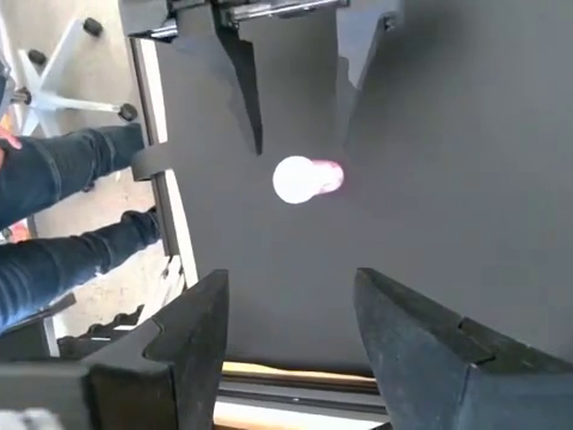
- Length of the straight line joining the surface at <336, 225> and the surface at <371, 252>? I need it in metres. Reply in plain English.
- The vector from the surface at <336, 225> to the surface at <371, 252> has a length of 0.032 meters.
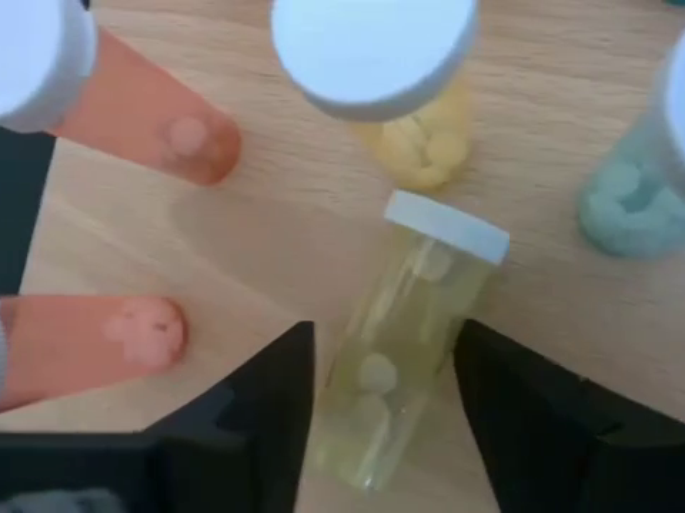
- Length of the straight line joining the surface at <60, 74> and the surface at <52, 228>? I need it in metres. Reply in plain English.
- The vector from the surface at <60, 74> to the surface at <52, 228> has a length of 0.093 meters.
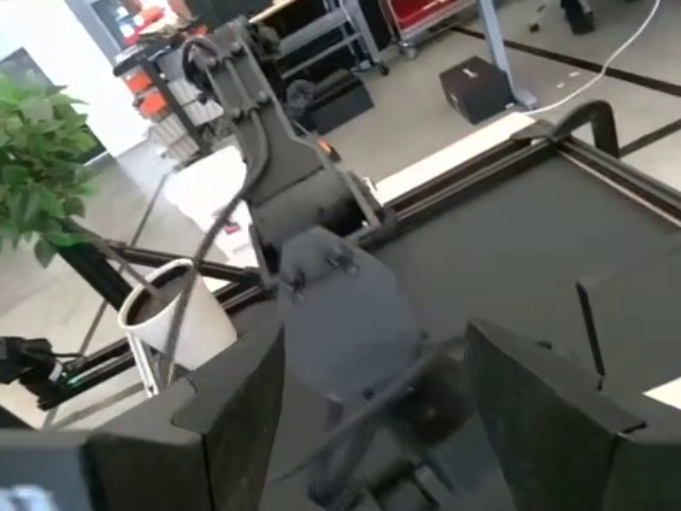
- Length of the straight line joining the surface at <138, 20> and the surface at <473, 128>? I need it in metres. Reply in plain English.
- The vector from the surface at <138, 20> to the surface at <473, 128> has a length of 2.167 meters.
